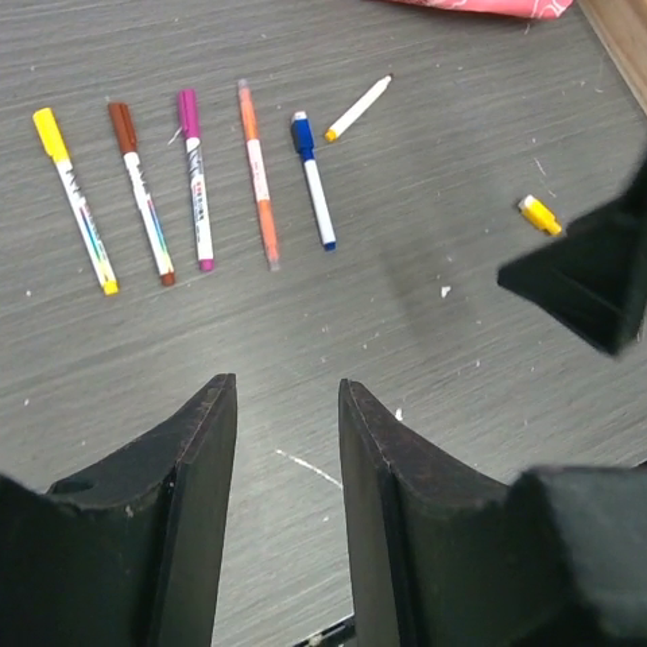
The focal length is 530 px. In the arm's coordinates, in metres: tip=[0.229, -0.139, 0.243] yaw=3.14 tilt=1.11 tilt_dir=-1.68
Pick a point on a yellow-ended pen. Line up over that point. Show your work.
Yellow-ended pen: at (45, 120)
Going straight down, the gripper lands at: (217, 417)
Error right in the image ≈ -0.129 m
Error up in the image ≈ 0.202 m
Image right, in the arm's axes = (cos(yaw), sin(yaw)) = (cos(3.14), sin(3.14)) = (-1.000, 0.002)
Image up, in the arm's axes = (-sin(yaw), cos(yaw)) = (-0.002, -1.000)
Move = error right · image right + error up · image up = -0.129 · (-1.000, 0.002) + 0.202 · (-0.002, -1.000) = (0.129, -0.202) m
New position = tip + move = (0.229, -0.139) + (0.129, -0.202) = (0.358, -0.341) m
Length of the move = √(0.129² + (-0.202)²) = 0.240 m
Lined up before the move (within 0.02 m)? 0.240 ≥ 0.02, so no
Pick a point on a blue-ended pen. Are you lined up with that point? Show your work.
Blue-ended pen: at (302, 138)
Going straight down, the gripper lands at: (217, 417)
Error right in the image ≈ 0.055 m
Error up in the image ≈ 0.211 m
Image right, in the arm's axes = (cos(yaw), sin(yaw)) = (cos(3.14), sin(3.14)) = (-1.000, 0.002)
Image up, in the arm's axes = (-sin(yaw), cos(yaw)) = (-0.002, -1.000)
Move = error right · image right + error up · image up = 0.055 · (-1.000, 0.002) + 0.211 · (-0.002, -1.000) = (-0.055, -0.211) m
New position = tip + move = (0.229, -0.139) + (-0.055, -0.211) = (0.174, -0.350) m
Length of the move = √((-0.055)² + (-0.211)²) = 0.218 m
Lined up (within 0.02 m)? 0.218 ≥ 0.02, so no
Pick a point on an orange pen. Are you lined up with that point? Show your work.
Orange pen: at (248, 117)
Going straight down, the gripper lands at: (217, 417)
Error right in the image ≈ 0.014 m
Error up in the image ≈ 0.226 m
Image right, in the arm's axes = (cos(yaw), sin(yaw)) = (cos(3.14), sin(3.14)) = (-1.000, 0.002)
Image up, in the arm's axes = (-sin(yaw), cos(yaw)) = (-0.002, -1.000)
Move = error right · image right + error up · image up = 0.014 · (-1.000, 0.002) + 0.226 · (-0.002, -1.000) = (-0.014, -0.226) m
New position = tip + move = (0.229, -0.139) + (-0.014, -0.226) = (0.215, -0.365) m
Length of the move = √((-0.014)² + (-0.226)²) = 0.226 m
Lined up (within 0.02 m)? 0.226 ≥ 0.02, so no
